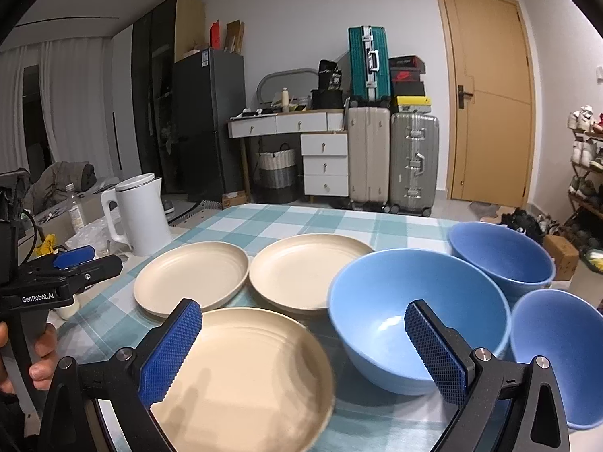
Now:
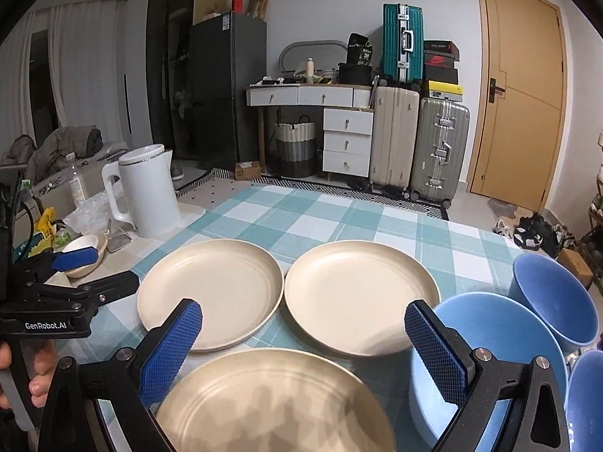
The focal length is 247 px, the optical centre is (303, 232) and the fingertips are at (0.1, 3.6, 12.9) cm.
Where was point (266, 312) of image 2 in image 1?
[237, 292]
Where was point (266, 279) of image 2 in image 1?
[238, 269]
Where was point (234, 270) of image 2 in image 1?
[214, 266]
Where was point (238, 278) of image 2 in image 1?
[215, 269]
